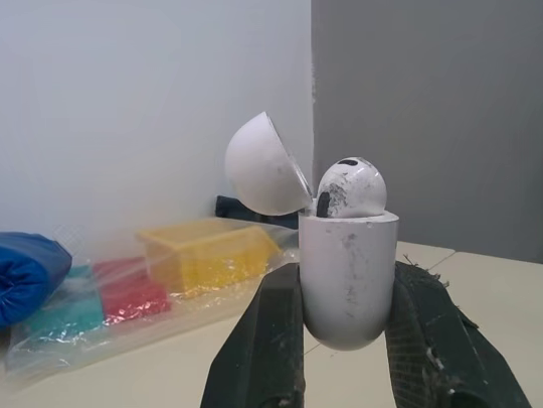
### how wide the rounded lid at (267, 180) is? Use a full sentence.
For the rounded lid at (267, 180), the width is 0.014 metres.

